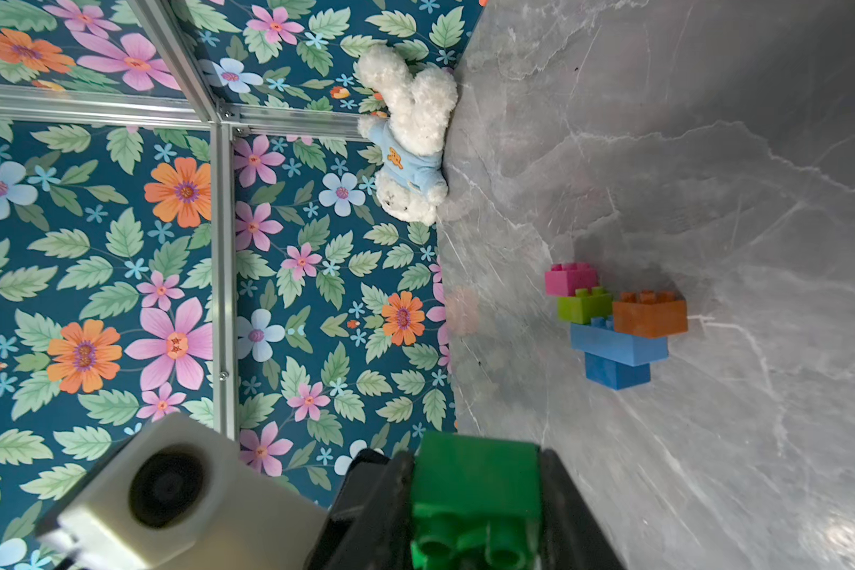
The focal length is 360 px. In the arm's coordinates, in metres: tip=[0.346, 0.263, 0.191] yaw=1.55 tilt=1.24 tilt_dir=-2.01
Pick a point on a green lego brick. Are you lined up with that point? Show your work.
Green lego brick: at (473, 481)
Where the gripper would land, going straight down: (850, 381)
Error right in the image ≈ 0.012 m (measured in the arm's xy plane; from this camera angle, the point appears left of the landing spot)
Error up in the image ≈ 0.005 m (measured in the arm's xy plane; from this camera angle, the point appears below the landing spot)
Image right, in the arm's axes = (cos(yaw), sin(yaw)) = (cos(1.55), sin(1.55)) = (0.021, 1.000)
Image up, in the arm's axes = (-sin(yaw), cos(yaw)) = (-1.000, 0.021)
Move = error right × image right + error up × image up = 0.012 × (0.021, 1.000) + 0.005 × (-1.000, 0.021) = (-0.005, 0.012) m
Goal = tip + move = (0.346, 0.263) + (-0.005, 0.012) = (0.341, 0.275) m
Distance to move = √((-0.005)² + 0.012²) = 0.013 m
Lined up (within 0.02 m)? 0.013 < 0.02, so yes
